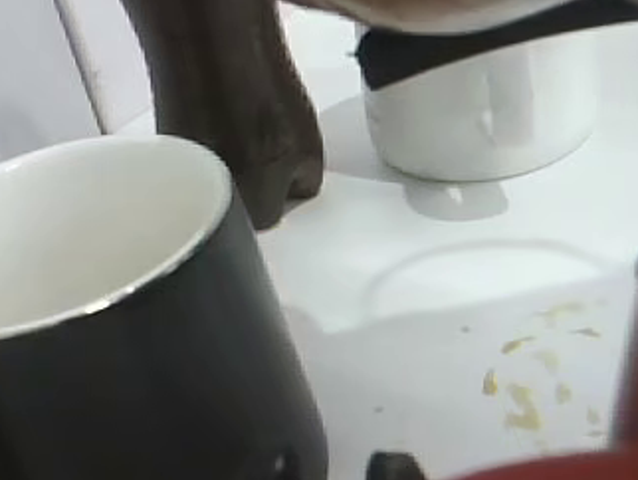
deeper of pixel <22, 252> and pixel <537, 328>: Pixel <537, 328>
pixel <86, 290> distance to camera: 22.9 cm
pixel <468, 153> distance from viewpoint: 32.4 cm
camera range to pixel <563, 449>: 22.4 cm
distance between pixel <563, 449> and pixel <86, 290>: 11.7 cm
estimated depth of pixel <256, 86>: 31.2 cm
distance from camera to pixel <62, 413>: 17.0 cm
